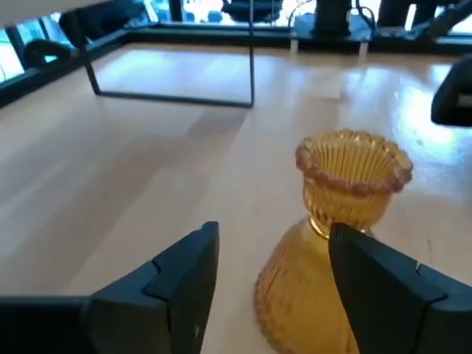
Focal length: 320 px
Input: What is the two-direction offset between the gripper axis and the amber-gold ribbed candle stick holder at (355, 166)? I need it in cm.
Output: right by 3 centimetres; up by 2 centimetres
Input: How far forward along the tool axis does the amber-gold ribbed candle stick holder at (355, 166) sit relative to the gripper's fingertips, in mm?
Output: 13 millimetres
